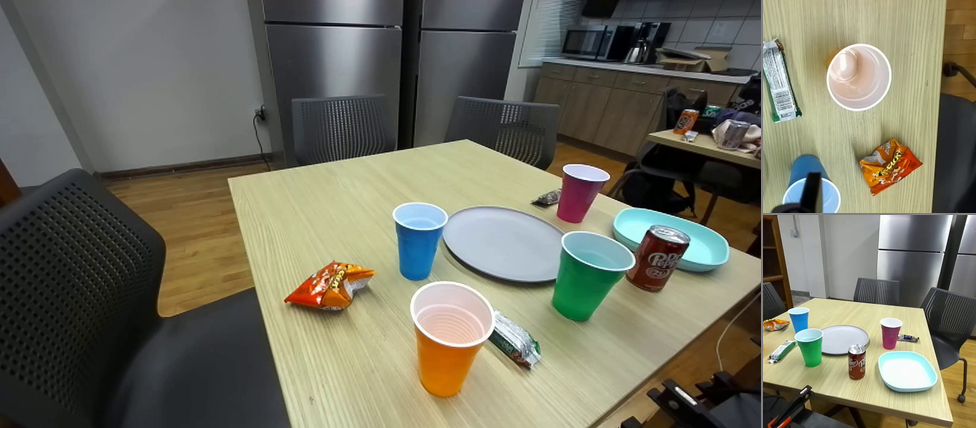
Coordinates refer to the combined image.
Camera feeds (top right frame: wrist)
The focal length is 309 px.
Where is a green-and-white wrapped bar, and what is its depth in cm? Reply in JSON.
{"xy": [777, 80], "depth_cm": 50.2}
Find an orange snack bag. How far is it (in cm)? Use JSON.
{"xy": [890, 166], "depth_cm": 59.5}
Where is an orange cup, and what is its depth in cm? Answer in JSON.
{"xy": [866, 80], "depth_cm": 50.6}
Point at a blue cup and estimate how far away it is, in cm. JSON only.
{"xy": [833, 197], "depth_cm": 52.2}
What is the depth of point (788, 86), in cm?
50.9
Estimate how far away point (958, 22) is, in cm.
127.8
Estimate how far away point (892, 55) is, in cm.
54.5
